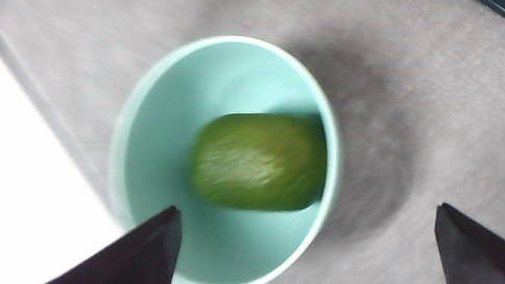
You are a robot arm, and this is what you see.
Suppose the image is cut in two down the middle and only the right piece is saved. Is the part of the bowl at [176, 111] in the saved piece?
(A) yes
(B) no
B
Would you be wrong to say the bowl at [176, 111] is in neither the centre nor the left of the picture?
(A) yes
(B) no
A
